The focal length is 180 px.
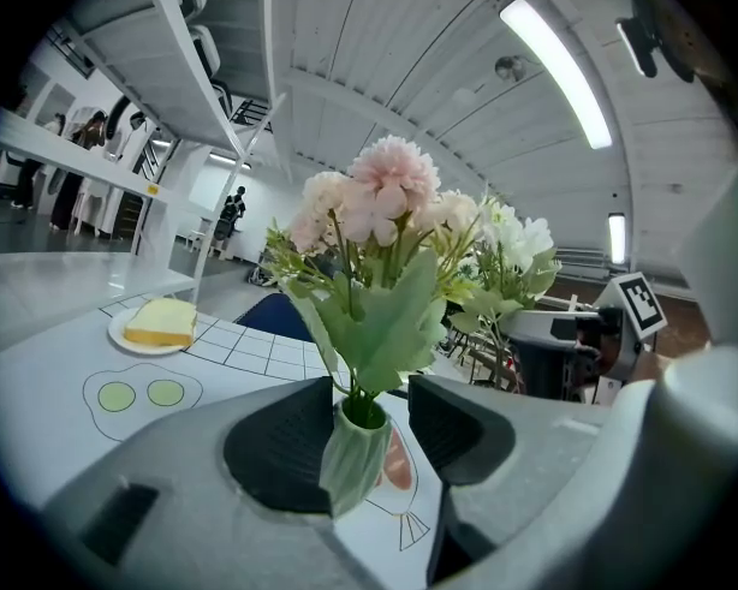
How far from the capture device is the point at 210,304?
2134 millimetres

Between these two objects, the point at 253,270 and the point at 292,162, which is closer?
the point at 292,162

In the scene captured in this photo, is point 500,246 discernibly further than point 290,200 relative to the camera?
No

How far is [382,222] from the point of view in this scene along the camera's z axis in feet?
0.35

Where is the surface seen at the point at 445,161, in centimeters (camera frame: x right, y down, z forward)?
(96.6, -170.2, 187.8)

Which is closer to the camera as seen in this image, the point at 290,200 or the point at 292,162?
the point at 292,162

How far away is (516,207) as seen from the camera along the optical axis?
2.30m

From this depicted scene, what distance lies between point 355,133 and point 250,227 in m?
3.37

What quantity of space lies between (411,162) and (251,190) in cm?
530.4

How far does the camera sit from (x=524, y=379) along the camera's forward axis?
15.5 centimetres

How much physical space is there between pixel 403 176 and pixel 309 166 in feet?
14.05

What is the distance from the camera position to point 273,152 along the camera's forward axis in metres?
3.10

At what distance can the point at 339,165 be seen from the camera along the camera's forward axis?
10.381 feet

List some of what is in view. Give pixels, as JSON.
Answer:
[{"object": "vase", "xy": [353, 456]}]

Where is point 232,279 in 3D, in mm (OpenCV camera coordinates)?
(-2895, -312, 3344)

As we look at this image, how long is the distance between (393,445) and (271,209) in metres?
5.08

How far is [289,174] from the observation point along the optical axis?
140.50 inches

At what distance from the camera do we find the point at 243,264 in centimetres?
412.5
